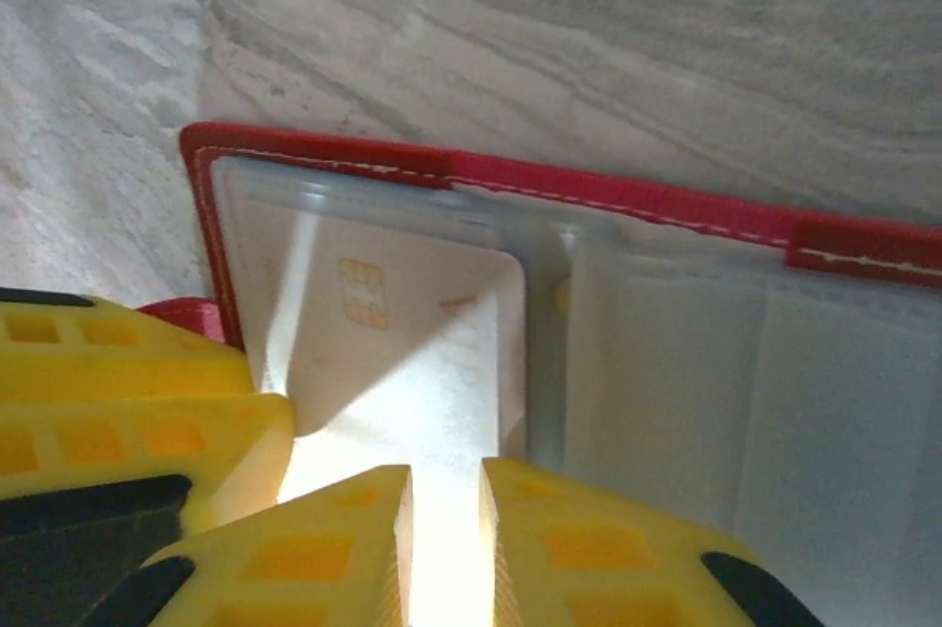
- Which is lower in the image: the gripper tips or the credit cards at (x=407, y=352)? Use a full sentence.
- In the image, the gripper tips appear lower than the credit cards at (x=407, y=352).
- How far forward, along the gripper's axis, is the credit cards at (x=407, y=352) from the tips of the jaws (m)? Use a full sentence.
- Ignoring sideways offset, the credit cards at (x=407, y=352) is ahead of the fingertips along the approach axis by 0.010 metres.
